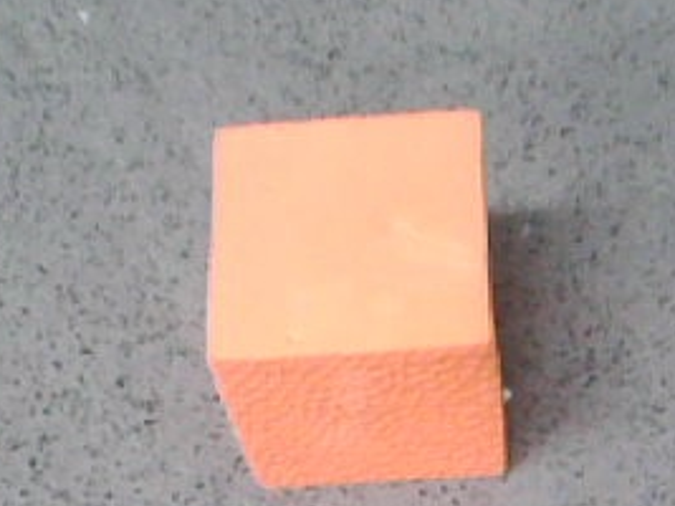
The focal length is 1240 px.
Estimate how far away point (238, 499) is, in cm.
29.8
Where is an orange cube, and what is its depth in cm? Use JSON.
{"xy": [350, 327], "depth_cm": 24.8}
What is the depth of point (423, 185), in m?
0.27
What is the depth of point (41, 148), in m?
0.36
